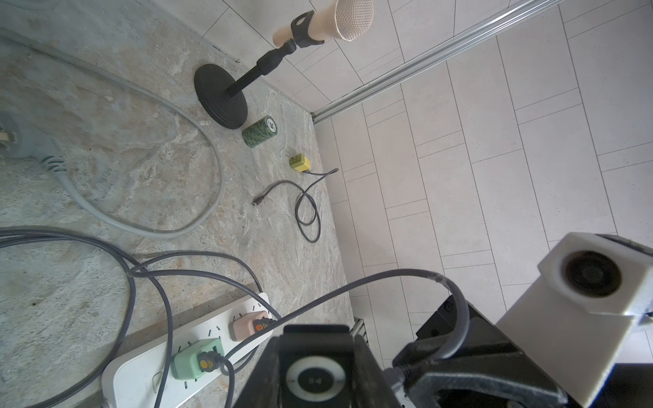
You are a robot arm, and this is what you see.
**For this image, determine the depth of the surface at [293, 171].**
Approx. 62.2 cm.

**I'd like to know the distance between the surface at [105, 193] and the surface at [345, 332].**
Approx. 32.1 cm.

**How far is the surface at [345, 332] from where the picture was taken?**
Approx. 8.0 cm.

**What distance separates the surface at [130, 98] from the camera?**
Approx. 30.7 cm.

